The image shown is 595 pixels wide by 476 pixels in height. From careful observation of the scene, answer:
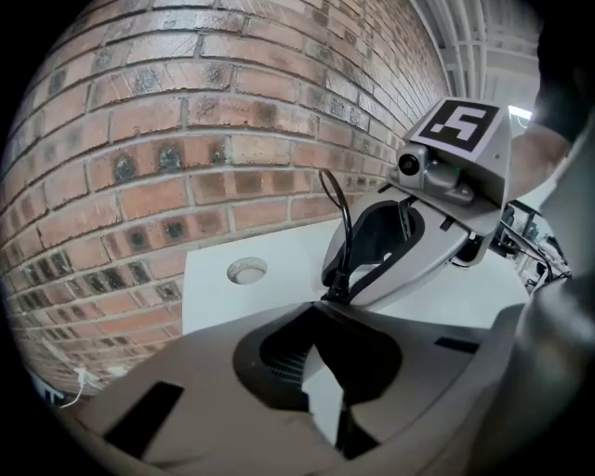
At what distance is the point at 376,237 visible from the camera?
0.125 m

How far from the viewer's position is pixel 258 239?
0.879ft

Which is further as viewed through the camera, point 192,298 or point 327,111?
point 327,111

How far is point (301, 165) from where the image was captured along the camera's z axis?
0.910ft

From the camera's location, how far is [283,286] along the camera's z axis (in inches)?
6.70

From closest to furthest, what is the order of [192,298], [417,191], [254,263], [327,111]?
[417,191], [192,298], [254,263], [327,111]

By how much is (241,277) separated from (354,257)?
0.165m

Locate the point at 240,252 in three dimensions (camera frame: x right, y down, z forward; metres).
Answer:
(-0.114, 0.032, 0.224)

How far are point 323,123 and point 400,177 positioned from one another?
25.3 cm

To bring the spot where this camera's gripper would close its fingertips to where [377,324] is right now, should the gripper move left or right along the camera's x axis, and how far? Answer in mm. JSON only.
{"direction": "right", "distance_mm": 28}

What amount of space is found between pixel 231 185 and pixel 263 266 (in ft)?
0.481

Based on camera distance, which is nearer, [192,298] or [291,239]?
[192,298]

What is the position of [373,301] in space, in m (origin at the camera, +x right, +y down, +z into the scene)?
(0.041, 0.042, 0.078)

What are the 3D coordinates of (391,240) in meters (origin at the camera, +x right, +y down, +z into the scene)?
(0.084, 0.007, 0.127)

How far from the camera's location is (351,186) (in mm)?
398

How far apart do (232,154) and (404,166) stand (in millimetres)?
235

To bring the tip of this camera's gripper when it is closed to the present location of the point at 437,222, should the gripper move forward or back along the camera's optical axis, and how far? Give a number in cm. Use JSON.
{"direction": "back", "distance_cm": 3.7}

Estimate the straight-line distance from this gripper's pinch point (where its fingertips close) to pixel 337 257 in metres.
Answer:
0.037

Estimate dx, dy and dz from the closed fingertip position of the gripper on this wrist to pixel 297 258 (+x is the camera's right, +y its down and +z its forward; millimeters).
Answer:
(-24, -13, 115)

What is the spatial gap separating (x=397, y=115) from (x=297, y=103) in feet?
1.549

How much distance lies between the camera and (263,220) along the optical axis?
278 mm

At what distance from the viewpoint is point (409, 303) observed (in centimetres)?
15.4

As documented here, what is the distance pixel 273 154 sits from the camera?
0.767 ft

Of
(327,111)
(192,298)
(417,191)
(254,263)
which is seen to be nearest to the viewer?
(417,191)

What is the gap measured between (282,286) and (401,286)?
13.7cm

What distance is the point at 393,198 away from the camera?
0.356ft

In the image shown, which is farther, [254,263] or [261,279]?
[254,263]
